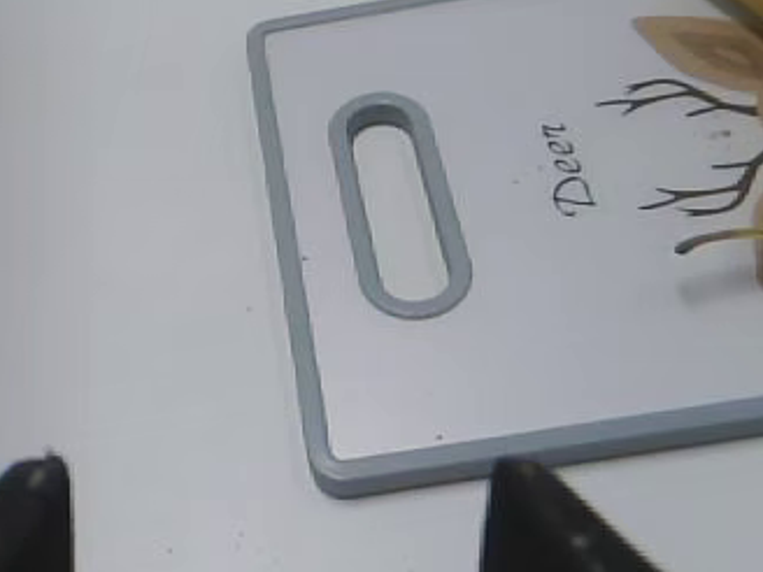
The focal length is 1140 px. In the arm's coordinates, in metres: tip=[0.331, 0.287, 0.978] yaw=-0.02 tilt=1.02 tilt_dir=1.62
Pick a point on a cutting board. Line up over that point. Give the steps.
Cutting board: at (585, 112)
Spot straight below the gripper: below the picture
Offset right in the picture ≈ 0.102 m
Offset up in the picture ≈ 0.258 m
Picture right, in the arm's axes = (cos(yaw), sin(yaw)) = (cos(-0.02), sin(-0.02)) = (1.000, -0.020)
Picture up, in the arm's axes = (-sin(yaw), cos(yaw)) = (0.020, 1.000)
Move = offset right × picture right + offset up × picture up = 0.102 × (1.000, -0.020) + 0.258 × (0.020, 1.000) = (0.107, 0.256) m
New position = tip + move = (0.331, 0.287) + (0.107, 0.256) = (0.438, 0.543) m
Length of the move = √(0.107² + 0.256²) = 0.277 m
Lined up to begin with (within 0.02 m)? 0.277 ≥ 0.02, so no
